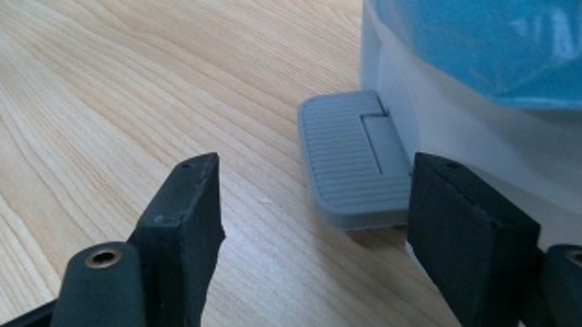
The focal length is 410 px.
The breadth of the grey foot pedal is about 1.5 inches.
